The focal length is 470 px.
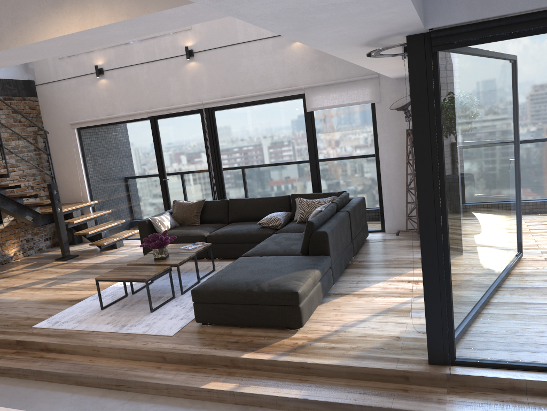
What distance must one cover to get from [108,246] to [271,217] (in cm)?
329

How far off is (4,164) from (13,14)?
6008mm

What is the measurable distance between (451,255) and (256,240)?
11.0ft

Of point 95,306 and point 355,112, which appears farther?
point 355,112

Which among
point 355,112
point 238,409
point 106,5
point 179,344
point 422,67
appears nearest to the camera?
point 106,5

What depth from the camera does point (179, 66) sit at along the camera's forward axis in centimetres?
726

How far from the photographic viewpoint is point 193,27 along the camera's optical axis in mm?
7045

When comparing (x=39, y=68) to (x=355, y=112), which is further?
(x=39, y=68)

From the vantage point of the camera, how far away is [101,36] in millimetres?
2570

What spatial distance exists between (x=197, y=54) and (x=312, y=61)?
1.80 m

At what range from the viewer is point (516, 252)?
9.15 ft

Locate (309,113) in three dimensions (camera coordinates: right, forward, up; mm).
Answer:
(512, 6731, 1405)

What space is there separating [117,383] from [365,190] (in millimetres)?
4278

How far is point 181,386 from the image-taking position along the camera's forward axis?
3403 mm

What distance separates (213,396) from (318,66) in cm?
469

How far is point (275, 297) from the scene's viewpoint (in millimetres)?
3805

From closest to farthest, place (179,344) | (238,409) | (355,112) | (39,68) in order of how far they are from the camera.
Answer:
(238,409)
(179,344)
(355,112)
(39,68)

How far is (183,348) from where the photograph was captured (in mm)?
3773

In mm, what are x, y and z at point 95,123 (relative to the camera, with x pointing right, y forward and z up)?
(-3025, 8044, 1516)

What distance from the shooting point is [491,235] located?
2.82m

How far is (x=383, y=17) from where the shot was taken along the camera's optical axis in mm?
2129

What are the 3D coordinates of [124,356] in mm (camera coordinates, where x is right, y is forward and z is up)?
(-1237, 3923, -1185)

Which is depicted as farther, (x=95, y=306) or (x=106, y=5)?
(x=95, y=306)
